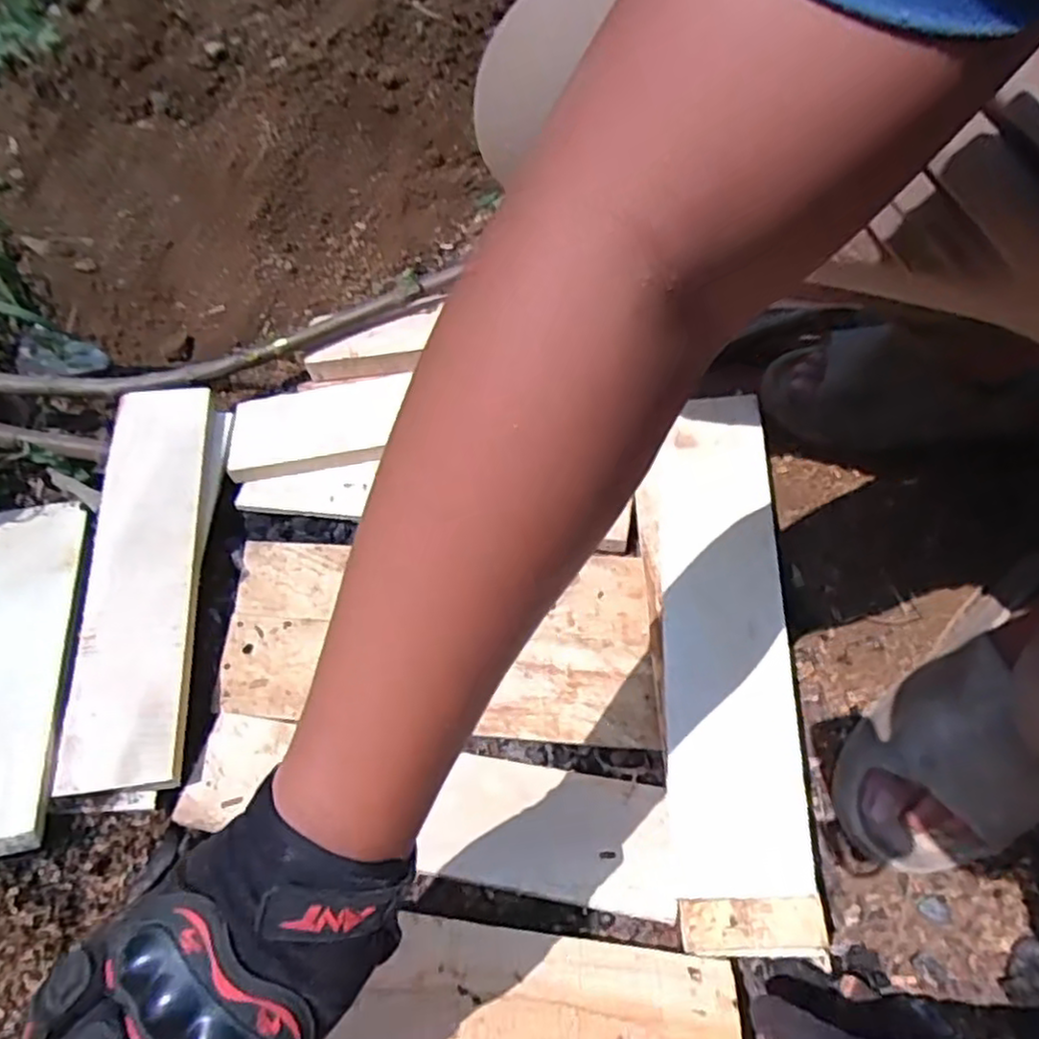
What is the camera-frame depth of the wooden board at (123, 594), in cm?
65.2
